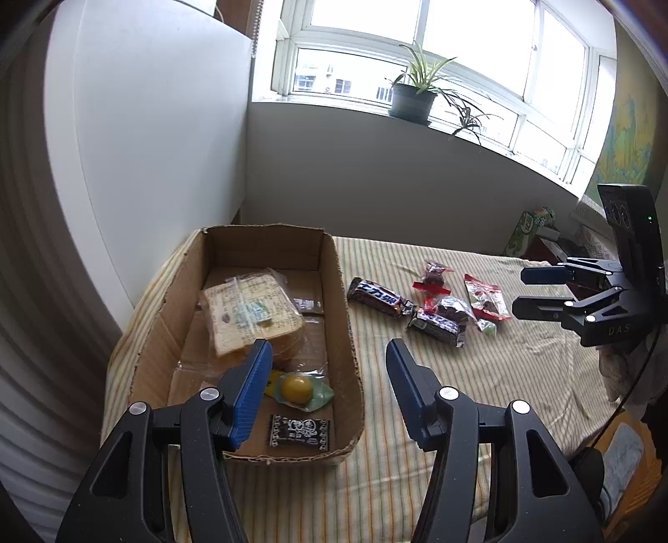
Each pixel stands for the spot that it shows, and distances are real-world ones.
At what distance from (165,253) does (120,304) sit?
135 mm

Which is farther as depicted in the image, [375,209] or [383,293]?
[375,209]

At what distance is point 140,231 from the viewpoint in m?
0.250

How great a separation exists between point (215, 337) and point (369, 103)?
1533mm

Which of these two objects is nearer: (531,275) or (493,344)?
(531,275)

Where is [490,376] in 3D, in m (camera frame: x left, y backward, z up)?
(-0.199, -0.255, -0.123)

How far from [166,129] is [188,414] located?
0.363 m

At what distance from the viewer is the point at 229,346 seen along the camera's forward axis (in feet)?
0.629

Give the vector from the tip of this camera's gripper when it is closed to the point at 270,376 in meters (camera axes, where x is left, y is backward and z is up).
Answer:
(0.053, -0.085, -0.055)

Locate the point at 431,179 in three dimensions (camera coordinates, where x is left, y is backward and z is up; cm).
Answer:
(-34.9, -78.7, 33.4)

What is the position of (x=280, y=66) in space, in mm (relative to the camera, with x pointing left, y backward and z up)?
(259, -1016, 1129)

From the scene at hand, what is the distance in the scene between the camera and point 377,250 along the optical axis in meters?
0.420

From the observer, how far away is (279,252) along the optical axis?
336 millimetres

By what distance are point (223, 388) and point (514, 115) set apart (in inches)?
83.74

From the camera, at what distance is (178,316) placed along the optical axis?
0.229 m

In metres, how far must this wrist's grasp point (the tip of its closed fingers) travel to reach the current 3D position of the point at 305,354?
0.134

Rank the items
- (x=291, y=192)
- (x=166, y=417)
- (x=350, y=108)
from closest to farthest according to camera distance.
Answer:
1. (x=166, y=417)
2. (x=350, y=108)
3. (x=291, y=192)

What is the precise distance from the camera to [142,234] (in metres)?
0.258

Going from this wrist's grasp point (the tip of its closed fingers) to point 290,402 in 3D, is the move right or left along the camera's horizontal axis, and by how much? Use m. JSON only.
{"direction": "left", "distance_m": 0.033}

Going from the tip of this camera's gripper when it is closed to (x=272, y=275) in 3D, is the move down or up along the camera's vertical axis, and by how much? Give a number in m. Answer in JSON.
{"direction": "up", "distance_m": 0.036}

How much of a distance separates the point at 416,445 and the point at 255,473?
0.144 m

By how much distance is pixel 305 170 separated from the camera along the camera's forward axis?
757 millimetres

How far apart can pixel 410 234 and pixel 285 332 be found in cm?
82.9

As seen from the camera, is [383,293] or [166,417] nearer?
[166,417]

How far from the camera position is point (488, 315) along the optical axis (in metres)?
0.326

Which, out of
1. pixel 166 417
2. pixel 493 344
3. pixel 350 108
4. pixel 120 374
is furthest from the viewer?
pixel 350 108

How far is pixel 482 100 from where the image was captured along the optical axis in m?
1.173
